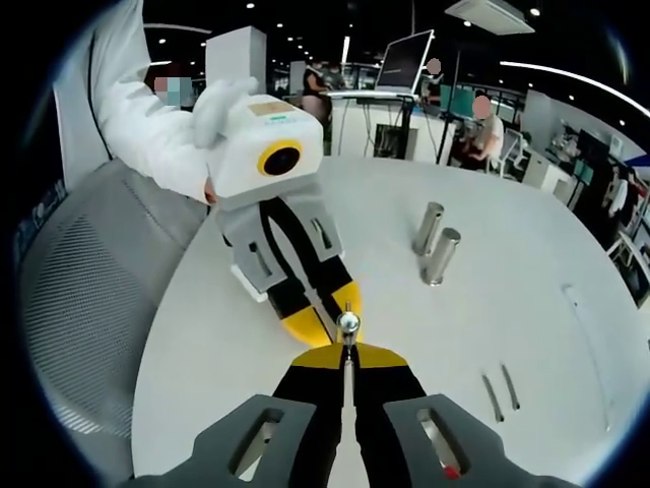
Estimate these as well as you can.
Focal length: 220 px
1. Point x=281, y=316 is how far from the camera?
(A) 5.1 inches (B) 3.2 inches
(A) 5.1 inches
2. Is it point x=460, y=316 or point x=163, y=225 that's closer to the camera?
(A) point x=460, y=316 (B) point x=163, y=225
(A) point x=460, y=316
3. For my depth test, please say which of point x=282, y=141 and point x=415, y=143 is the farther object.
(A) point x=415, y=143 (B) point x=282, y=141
(A) point x=415, y=143
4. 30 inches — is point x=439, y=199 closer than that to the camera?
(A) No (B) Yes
(B) Yes
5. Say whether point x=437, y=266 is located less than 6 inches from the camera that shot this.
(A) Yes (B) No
(B) No
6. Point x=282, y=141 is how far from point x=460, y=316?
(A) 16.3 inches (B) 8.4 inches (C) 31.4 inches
(B) 8.4 inches
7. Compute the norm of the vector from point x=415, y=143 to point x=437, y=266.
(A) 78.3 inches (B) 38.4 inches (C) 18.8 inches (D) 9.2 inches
(A) 78.3 inches
